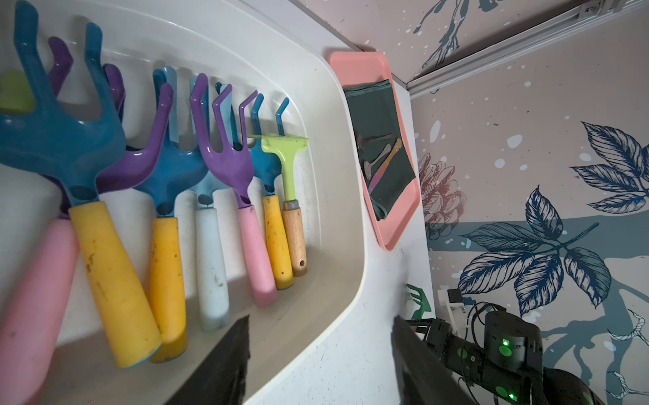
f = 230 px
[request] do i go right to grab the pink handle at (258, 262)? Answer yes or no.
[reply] No.
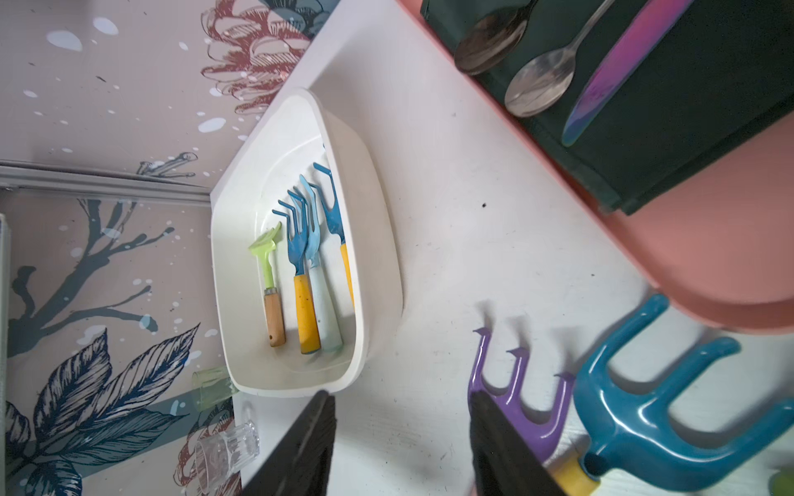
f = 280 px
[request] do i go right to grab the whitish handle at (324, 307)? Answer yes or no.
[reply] No.
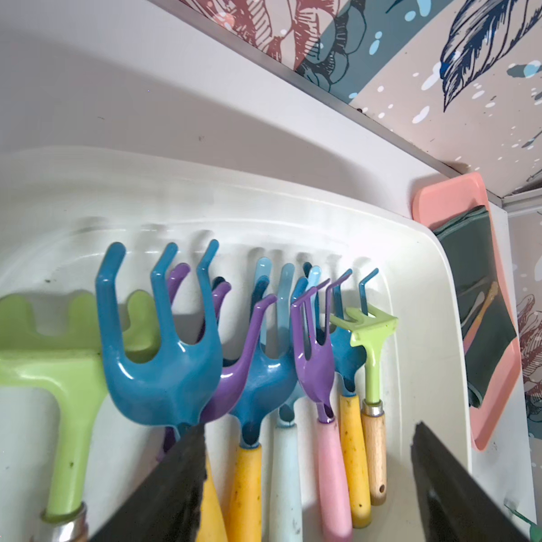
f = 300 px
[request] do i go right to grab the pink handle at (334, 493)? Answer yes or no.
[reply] Yes.
